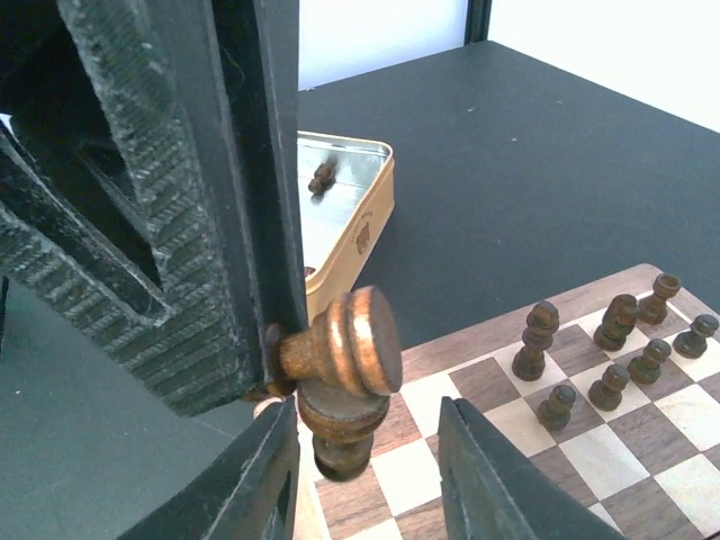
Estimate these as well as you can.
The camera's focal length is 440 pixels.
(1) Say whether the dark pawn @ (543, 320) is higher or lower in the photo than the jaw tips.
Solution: Higher
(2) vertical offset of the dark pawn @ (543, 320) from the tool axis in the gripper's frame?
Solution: 4.7 cm down
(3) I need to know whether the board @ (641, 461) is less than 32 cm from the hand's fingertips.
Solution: Yes
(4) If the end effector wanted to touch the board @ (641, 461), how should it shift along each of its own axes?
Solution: 13.7 cm right, 10.7 cm down, 8.3 cm forward
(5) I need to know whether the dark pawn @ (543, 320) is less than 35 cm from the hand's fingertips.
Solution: Yes
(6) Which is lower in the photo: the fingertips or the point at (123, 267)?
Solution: The fingertips
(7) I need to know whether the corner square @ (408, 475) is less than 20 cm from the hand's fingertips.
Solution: Yes
